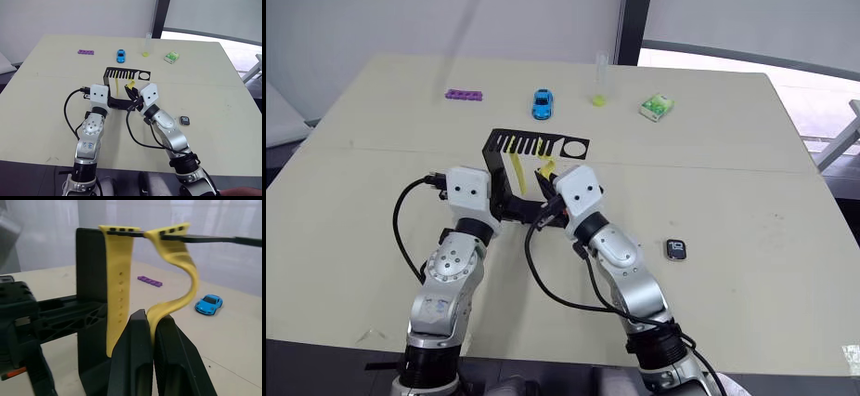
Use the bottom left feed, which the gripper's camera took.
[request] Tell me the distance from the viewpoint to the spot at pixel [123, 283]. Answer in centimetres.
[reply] 13.3
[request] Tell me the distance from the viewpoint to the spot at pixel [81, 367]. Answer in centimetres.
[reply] 17.2
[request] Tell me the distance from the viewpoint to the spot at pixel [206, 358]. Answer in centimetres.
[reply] 24.8
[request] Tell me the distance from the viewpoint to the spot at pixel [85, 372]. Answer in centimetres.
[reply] 17.9
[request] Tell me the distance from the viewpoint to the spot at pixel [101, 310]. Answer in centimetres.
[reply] 14.0
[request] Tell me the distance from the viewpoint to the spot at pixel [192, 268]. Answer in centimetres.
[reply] 8.0
